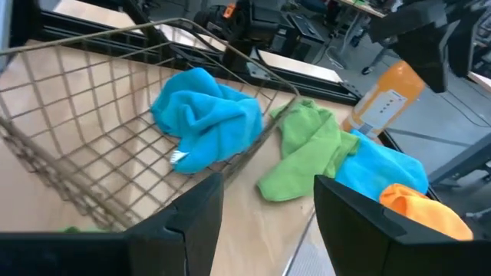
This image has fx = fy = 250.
Pointing the fingers straight at the orange towel at [403, 199] calls for a shift of 0.23 metres right and 0.16 metres down.
The gap from the gripper tips to the blue towel at [205, 113] is around 0.23 metres.
Taken left-right from the claw, the green towel at [317, 146] is located 0.11 metres right.
